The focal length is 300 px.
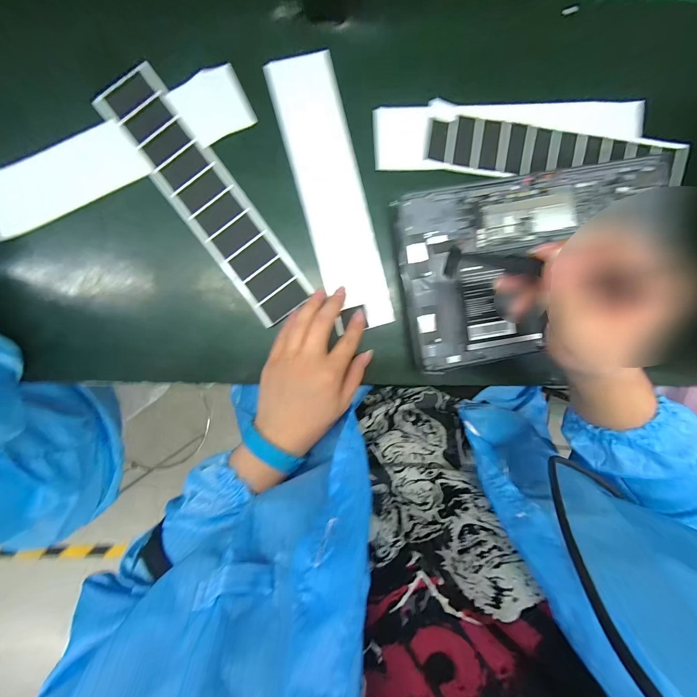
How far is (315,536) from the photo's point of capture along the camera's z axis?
175 millimetres

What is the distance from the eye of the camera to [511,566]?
0.164 metres

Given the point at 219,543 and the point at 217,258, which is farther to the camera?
the point at 217,258

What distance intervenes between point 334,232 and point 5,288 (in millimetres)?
344

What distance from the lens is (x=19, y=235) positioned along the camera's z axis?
293mm

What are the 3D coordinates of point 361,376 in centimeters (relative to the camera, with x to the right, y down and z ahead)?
(1.3, 2.8, 29.7)

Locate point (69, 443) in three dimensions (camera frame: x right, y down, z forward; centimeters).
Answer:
(-47.1, 16.1, 50.2)

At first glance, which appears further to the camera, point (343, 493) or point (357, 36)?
point (357, 36)

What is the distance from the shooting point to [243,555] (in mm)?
176

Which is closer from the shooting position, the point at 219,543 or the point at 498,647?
the point at 498,647

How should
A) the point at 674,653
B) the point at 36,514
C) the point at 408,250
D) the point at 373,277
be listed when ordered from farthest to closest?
1. the point at 36,514
2. the point at 373,277
3. the point at 408,250
4. the point at 674,653

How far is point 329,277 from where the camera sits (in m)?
0.304

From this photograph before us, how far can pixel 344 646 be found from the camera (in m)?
0.127

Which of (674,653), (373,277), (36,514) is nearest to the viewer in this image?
(674,653)

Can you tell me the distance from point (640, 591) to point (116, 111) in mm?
519

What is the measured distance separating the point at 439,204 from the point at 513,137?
0.382 ft

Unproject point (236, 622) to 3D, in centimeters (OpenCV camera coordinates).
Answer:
(-5.8, 14.1, 15.2)

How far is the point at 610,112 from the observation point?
11.92 inches

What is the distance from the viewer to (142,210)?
29.1 cm

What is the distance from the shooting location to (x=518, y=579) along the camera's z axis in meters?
0.155

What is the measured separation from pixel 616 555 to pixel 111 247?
1.505ft

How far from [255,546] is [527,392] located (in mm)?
448

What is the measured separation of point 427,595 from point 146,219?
37.5cm
